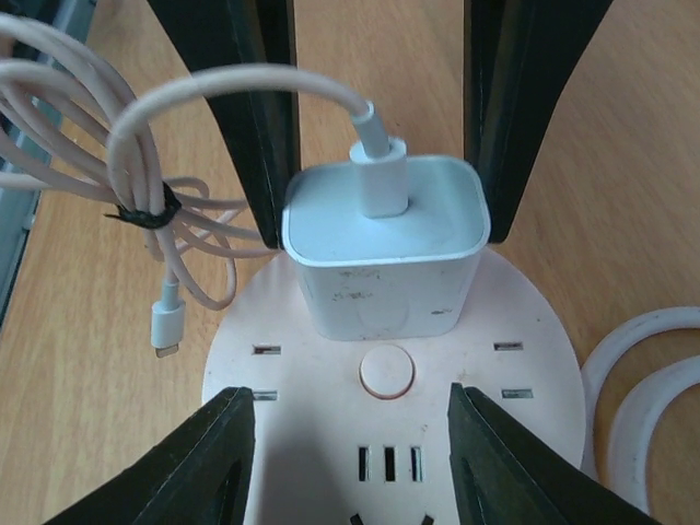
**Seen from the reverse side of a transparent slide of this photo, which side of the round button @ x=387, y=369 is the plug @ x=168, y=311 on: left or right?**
Right

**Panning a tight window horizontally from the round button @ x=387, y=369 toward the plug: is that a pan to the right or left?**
Left

